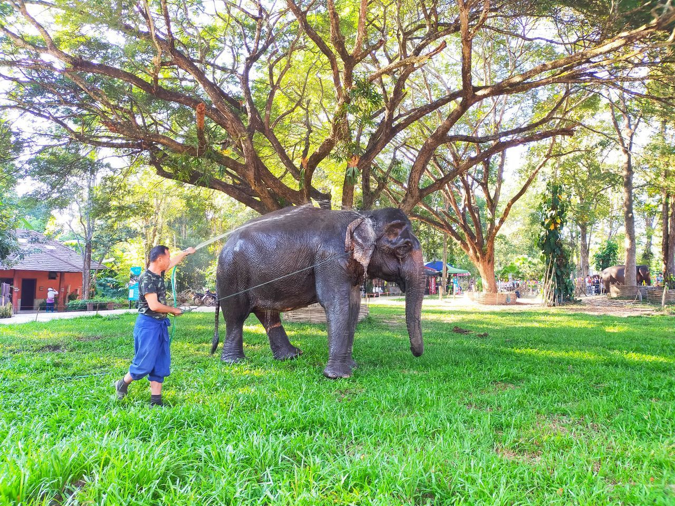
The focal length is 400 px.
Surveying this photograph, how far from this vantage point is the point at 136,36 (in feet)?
25.4

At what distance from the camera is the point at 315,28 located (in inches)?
394

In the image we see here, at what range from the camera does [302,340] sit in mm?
7488

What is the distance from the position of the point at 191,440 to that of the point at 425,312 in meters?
13.6

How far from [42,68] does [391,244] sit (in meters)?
7.67

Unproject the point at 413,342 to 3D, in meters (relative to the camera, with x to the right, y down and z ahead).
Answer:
(0.88, 1.05, 4.69)

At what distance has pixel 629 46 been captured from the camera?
694cm

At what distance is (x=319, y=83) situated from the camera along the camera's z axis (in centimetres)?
1195

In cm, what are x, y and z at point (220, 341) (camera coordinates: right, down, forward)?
(-216, 164, 746)

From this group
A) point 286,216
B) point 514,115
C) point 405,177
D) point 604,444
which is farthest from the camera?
point 405,177

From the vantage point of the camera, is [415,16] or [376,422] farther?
[415,16]

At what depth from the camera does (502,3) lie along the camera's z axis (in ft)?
27.3

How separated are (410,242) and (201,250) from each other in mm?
26947

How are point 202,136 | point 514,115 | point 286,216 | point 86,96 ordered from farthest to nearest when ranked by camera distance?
point 514,115 → point 86,96 → point 202,136 → point 286,216

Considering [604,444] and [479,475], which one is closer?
[479,475]

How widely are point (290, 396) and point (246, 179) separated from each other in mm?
6927

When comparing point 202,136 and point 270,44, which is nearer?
point 202,136

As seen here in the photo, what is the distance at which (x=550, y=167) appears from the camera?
2073 centimetres

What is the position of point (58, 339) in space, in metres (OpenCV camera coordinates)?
(-5.27, 1.63, 7.63)

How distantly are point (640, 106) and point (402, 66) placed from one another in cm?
773

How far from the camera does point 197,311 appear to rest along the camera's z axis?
1775 centimetres

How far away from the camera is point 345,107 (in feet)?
25.0

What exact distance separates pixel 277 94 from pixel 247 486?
11.6 m
